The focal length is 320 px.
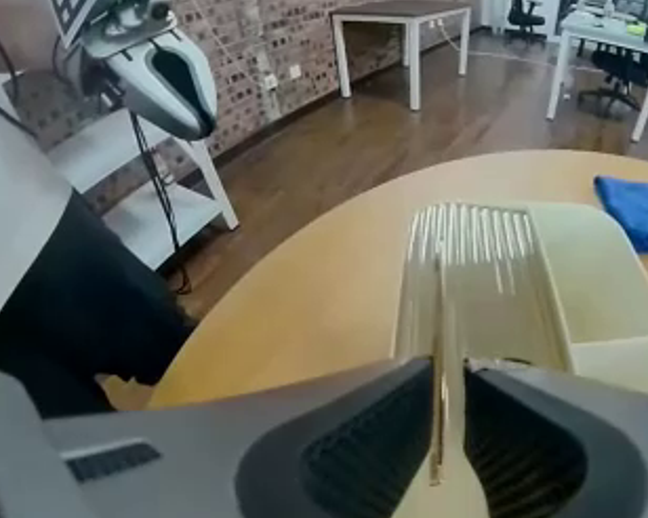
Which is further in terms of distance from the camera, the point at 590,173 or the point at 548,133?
the point at 548,133

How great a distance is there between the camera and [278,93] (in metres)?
2.28

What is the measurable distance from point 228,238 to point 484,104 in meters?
2.13

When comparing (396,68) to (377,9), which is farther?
(396,68)

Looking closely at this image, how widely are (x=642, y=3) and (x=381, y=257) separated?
5695 mm

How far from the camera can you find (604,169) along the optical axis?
362mm

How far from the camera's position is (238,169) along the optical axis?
6.916 feet

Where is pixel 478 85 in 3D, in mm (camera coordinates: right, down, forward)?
(1354, -1633, 2428)

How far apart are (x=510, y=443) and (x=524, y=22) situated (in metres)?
5.55

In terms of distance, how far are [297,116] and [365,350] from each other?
254.0 cm

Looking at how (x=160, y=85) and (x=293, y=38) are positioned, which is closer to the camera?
(x=160, y=85)

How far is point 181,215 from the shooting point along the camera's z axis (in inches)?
62.43

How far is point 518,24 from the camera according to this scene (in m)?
3.34

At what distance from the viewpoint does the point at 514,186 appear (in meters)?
0.37

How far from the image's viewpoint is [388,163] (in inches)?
72.27

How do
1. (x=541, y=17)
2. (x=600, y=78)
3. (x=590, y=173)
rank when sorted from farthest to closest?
1. (x=541, y=17)
2. (x=600, y=78)
3. (x=590, y=173)

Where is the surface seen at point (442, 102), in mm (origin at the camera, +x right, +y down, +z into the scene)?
(914, -1298, 2283)

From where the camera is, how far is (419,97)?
2.21 metres

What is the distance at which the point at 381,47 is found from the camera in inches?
107.74

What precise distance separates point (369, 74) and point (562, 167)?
9.561ft

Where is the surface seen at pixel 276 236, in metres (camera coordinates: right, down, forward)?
(-0.228, -0.103, 1.604)

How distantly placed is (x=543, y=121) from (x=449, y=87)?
100.6cm

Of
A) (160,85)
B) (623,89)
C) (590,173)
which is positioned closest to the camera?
(160,85)
